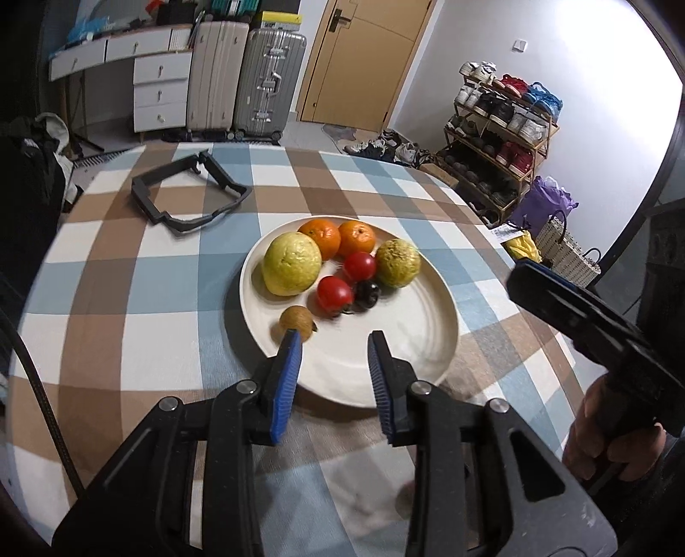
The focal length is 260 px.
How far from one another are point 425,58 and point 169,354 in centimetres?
271.3

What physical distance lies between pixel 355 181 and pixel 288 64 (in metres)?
1.308

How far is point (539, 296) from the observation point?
9.6 cm

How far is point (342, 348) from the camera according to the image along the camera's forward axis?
0.201 m

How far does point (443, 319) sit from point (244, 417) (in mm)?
218

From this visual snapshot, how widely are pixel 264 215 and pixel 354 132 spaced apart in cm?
219.0

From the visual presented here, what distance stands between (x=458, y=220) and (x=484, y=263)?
10.7cm

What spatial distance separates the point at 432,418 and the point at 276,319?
6.18 inches

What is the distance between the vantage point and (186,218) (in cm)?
25.3

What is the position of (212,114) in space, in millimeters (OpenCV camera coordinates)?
(-725, -907, 1234)

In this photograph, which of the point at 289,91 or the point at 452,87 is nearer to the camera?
the point at 289,91

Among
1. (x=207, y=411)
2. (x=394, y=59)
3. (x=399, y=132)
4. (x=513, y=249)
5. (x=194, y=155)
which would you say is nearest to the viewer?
(x=207, y=411)

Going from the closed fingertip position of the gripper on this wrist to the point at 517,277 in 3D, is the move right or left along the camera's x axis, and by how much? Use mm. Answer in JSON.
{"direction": "right", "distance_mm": 88}

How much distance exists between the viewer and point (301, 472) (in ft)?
0.426

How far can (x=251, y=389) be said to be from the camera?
72 mm

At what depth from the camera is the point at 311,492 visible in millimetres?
121

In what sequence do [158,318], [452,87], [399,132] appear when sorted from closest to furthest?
[158,318] < [452,87] < [399,132]

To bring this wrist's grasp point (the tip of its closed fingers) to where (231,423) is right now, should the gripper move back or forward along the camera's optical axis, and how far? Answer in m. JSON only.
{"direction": "back", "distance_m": 0.075}

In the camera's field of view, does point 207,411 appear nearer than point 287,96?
Yes

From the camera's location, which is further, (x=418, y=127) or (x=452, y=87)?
(x=418, y=127)

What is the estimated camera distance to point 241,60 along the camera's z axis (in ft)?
3.438

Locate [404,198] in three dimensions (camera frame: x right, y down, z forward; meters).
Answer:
(0.116, -0.118, 0.426)

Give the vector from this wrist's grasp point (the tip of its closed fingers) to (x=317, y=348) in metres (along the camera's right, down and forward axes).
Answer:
(-0.014, 0.026, 0.064)

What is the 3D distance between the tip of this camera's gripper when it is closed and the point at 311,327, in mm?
55

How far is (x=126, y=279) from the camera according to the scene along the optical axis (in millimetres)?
181

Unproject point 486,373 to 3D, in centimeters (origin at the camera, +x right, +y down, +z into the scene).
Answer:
(15.4, 10.7, 22.1)

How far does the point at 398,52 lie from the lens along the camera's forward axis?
5.573ft
